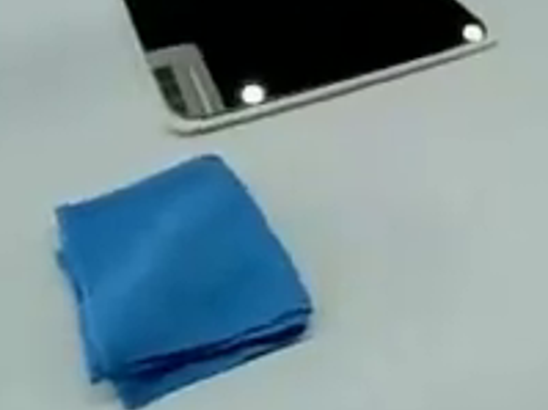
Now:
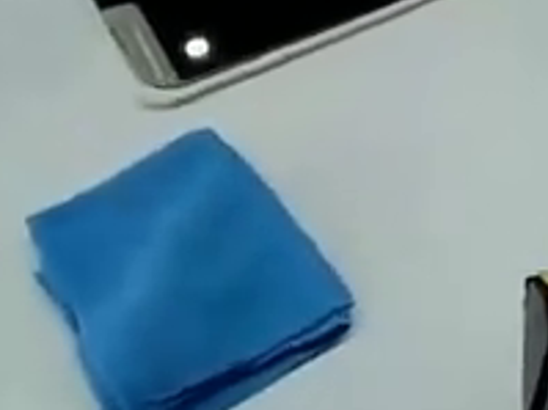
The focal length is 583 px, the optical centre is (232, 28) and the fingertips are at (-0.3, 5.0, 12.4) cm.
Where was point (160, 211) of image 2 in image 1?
[163, 217]
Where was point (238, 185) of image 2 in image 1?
[232, 203]
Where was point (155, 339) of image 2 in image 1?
[139, 314]
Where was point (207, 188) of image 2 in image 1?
[206, 203]
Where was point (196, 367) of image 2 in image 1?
[167, 341]
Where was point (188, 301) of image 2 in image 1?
[171, 290]
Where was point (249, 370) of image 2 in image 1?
[212, 351]
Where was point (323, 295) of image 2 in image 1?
[285, 299]
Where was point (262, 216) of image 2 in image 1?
[248, 230]
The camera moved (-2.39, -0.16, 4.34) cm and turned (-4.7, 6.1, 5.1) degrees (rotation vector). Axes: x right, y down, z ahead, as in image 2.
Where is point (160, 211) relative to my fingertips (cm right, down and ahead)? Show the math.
Same point in image 1: (163, 217)
Lens distortion: small
With the camera's turn undone = (163, 217) rotated by (4.7, -6.1, -5.1) degrees = (116, 176)
Disparity in x = 116 − 160 = -44 px
Pixels from centre = 116 − 232 = -116 px
Depth = (focal length × move right − pixels from centre × move ahead) ÷ disparity = (583 × (-2.39) − (-116) × 4.34) ÷ (-44) = (-1393.37 − (-503.44)) ÷ (-44) = -889.93 ÷ (-44) = 20.2 cm
Right of the camera ≈ -2.6 cm
Down from the camera ≈ 6.6 cm
From the fingertips = (right, down, depth) − fingertips = (-2.6, 6.6, 20.2) − (-0.3, 5.0, 12.4) = (-2.3, 1.6, 7.8) cm
Between the fingers? no
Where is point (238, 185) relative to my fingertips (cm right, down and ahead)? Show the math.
Same point in image 1: (232, 203)
Lens distortion: small
With the camera's turn undone = (232, 203) rotated by (4.7, -6.1, -5.1) degrees = (184, 155)
Disparity in x = 184 − 238 = -54 px
Pixels from centre = 184 − 232 = -48 px
Depth = (focal length × move right − pixels from centre × move ahead) ÷ disparity = (583 × (-2.39) − (-48) × 4.34) ÷ (-54) = (-1393.37 − (-208.32)) ÷ (-54) = -1185.05 ÷ (-54) = 21.9 cm
Right of the camera ≈ 0.2 cm
Down from the camera ≈ 6.1 cm
From the fingertips = (right, down, depth) − fingertips = (0.2, 6.1, 21.9) − (-0.3, 5.0, 12.4) = (0.5, 1.1, 9.5) cm
Between the fingers? no
